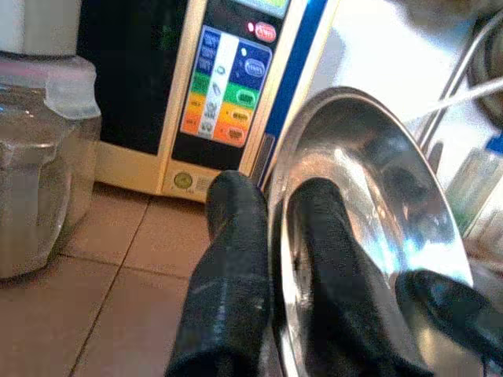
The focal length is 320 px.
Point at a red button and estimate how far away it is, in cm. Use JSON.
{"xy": [264, 31], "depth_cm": 29.5}
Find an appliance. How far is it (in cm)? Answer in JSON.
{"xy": [192, 70], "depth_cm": 29.9}
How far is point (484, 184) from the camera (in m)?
0.54
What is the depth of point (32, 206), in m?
0.20
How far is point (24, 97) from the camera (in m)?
0.17
